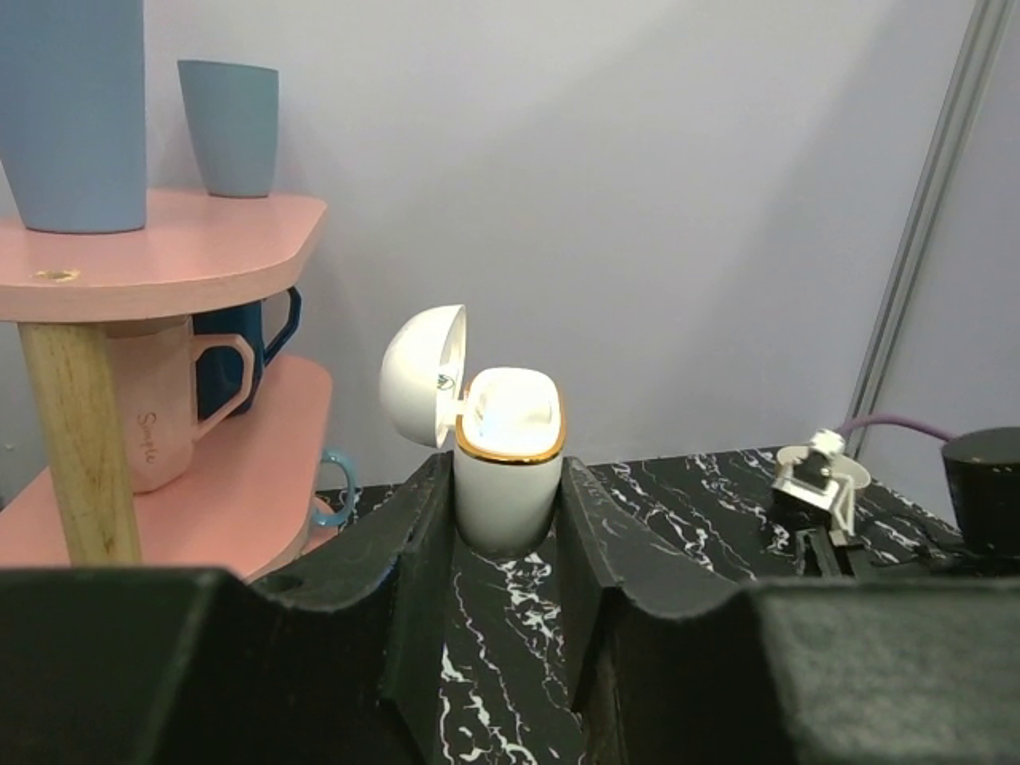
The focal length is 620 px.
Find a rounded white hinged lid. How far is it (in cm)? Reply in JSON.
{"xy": [423, 365], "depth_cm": 11.9}
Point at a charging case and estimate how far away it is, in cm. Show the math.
Pixel: (507, 423)
Endpoints: (418, 314), (548, 526)
Size in pixels = sqrt((548 - 418)^2 + (526 - 314)^2) = 249 px
Real size ≈ 5.2 cm
Distance = focal length * real size / size in pixels = 620 * 5.2 / 249 = 12.9 cm
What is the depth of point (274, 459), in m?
0.456
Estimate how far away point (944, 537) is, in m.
0.794
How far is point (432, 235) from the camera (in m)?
0.695
